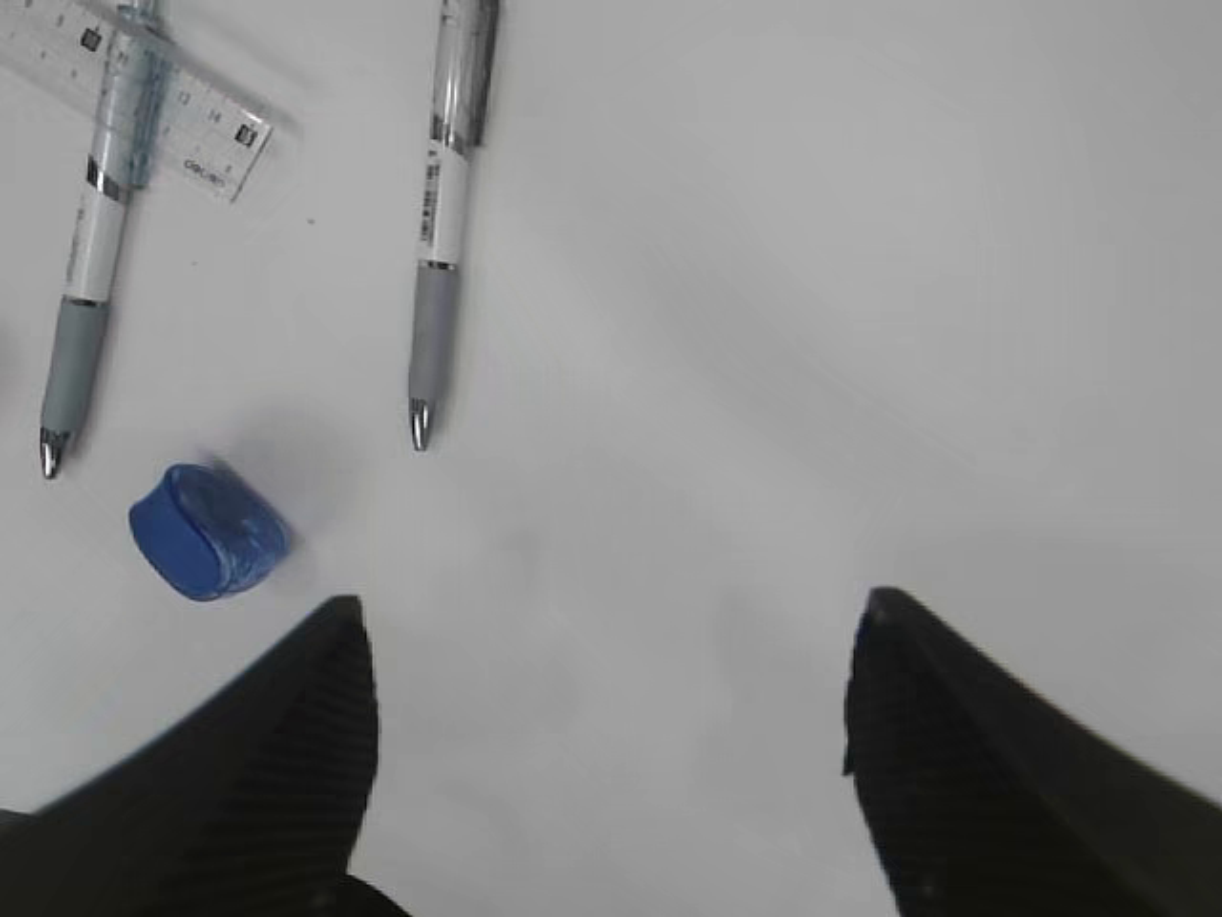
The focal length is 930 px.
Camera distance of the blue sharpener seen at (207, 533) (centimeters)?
25.7 cm
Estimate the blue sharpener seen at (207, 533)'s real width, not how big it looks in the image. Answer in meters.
0.039 m
